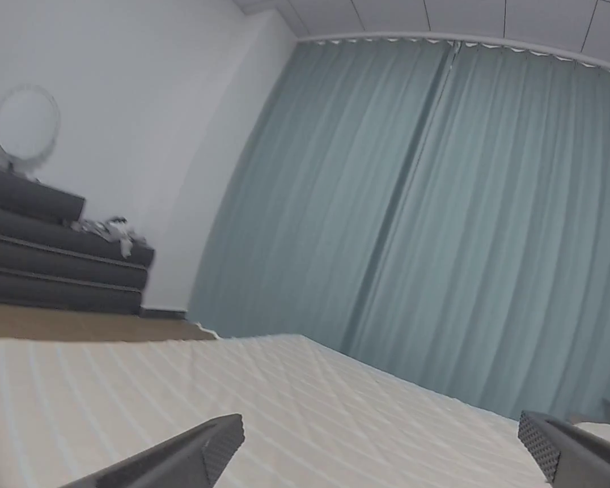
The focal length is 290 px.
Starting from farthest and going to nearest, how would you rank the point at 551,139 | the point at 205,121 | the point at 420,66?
the point at 205,121 → the point at 420,66 → the point at 551,139

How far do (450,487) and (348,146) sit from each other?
211.0 cm

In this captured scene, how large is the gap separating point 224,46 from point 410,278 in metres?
2.74

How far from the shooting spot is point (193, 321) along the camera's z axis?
8.350 ft

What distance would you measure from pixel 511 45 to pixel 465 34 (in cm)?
37.9

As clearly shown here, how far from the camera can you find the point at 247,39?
250.5 cm

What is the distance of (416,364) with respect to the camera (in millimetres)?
1531

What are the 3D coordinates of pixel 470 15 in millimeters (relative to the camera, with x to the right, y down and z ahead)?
(1103, -1771, 1669)

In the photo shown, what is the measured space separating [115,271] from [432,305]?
2.22 m

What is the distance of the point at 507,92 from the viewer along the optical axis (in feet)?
5.38

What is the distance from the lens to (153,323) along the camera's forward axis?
7.417ft

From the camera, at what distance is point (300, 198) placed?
7.345ft

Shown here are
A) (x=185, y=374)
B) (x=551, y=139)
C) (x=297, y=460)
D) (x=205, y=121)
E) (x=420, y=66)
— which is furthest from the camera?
(x=205, y=121)

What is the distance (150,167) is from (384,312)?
224.0 cm

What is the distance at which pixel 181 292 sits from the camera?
8.379ft

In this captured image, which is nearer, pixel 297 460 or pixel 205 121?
pixel 297 460

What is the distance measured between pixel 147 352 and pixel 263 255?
1469mm

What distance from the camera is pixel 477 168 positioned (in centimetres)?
162.6

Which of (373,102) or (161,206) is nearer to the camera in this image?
(373,102)

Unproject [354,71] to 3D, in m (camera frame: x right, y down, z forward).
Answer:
(0.361, -1.492, 2.347)

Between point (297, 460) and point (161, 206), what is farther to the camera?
point (161, 206)

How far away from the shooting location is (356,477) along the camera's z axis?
0.50 metres

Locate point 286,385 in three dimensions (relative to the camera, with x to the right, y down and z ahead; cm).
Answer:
(-7.6, 46.0, 91.8)
